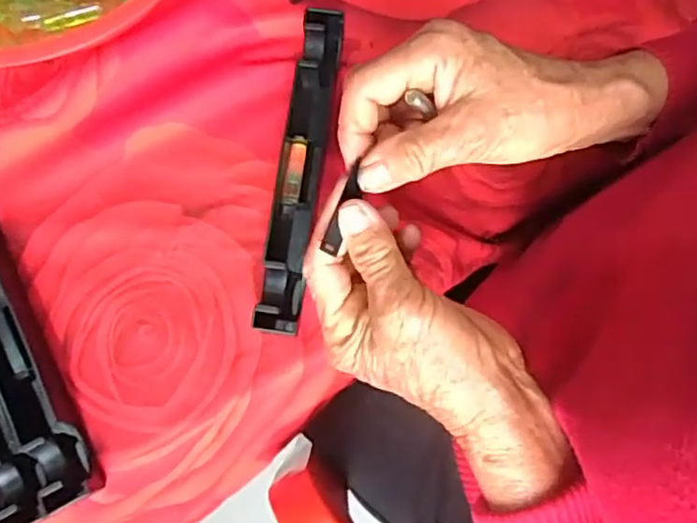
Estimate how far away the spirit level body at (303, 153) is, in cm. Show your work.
Opposite edges: (330, 9), (273, 334)
True span ~ 19.6 cm
Span in the image = sqrt((330 - 273)**2 + (334 - 9)**2) = 330 px
Focal length ~ 650 px
Distance from the camera = focal length * true span / span in the image = 650 * 19.6 / 330 = 38.6 cm
